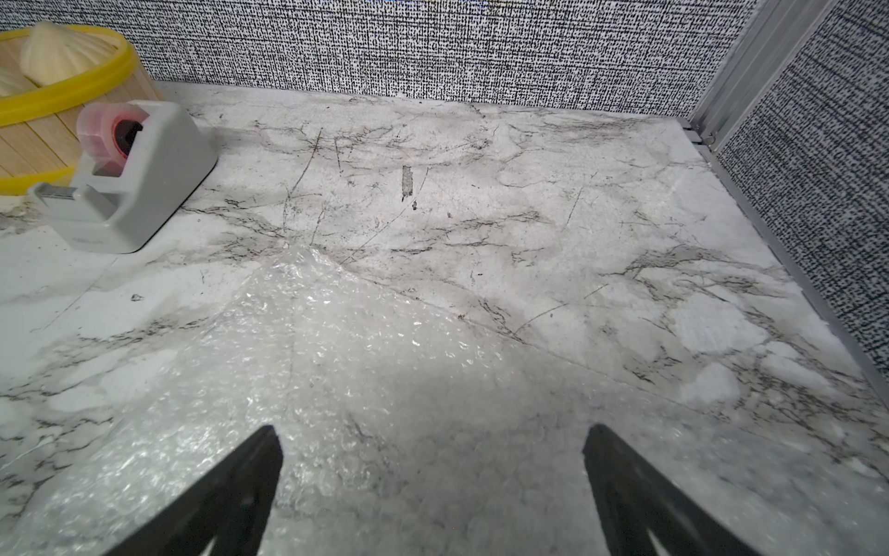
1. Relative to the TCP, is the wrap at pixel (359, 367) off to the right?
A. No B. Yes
A
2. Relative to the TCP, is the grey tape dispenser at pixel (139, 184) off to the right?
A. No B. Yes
A
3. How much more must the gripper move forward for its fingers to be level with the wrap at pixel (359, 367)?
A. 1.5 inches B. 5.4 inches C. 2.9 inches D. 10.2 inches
C
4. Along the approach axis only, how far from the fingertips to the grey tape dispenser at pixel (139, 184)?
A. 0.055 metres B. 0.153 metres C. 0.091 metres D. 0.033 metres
B
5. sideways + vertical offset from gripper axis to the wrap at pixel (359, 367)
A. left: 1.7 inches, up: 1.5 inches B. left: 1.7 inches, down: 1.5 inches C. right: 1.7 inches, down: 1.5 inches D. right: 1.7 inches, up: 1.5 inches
B
